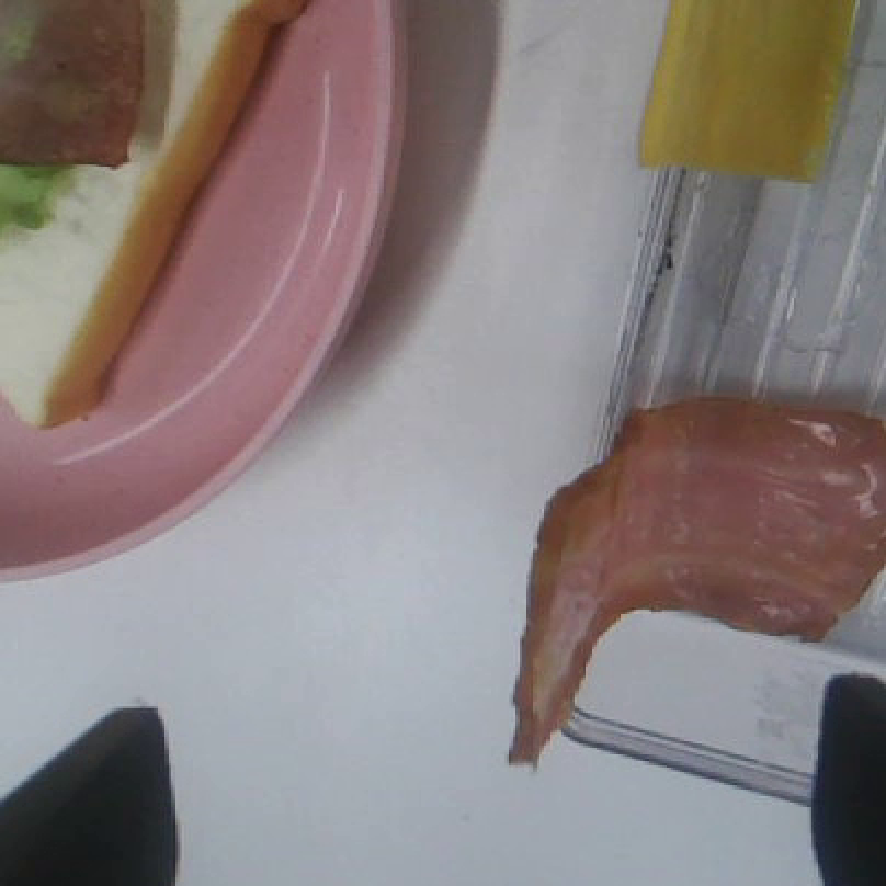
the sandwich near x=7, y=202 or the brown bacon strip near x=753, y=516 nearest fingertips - the brown bacon strip
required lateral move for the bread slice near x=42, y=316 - left
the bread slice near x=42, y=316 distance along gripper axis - 12.0 centimeters
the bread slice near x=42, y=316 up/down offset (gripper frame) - 2.5 centimeters up
